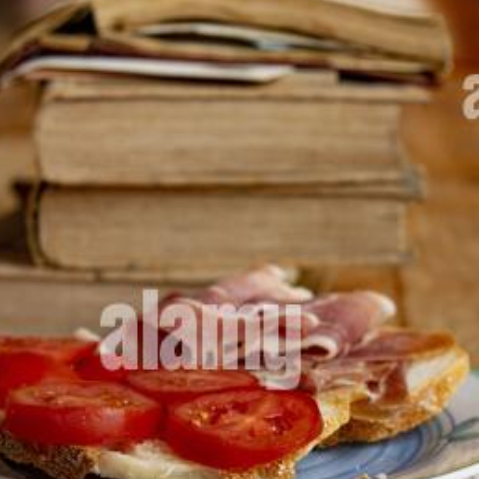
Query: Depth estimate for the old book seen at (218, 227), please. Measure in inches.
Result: 45.1 in
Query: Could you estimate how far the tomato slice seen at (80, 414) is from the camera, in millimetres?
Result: 816 mm
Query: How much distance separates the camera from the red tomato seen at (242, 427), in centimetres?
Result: 80.9 cm
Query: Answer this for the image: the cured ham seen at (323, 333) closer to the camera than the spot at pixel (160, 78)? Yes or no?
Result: Yes
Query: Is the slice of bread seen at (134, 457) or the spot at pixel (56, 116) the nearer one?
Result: The slice of bread seen at (134, 457)
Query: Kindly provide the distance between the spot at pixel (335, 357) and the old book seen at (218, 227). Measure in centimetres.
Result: 25.5 cm
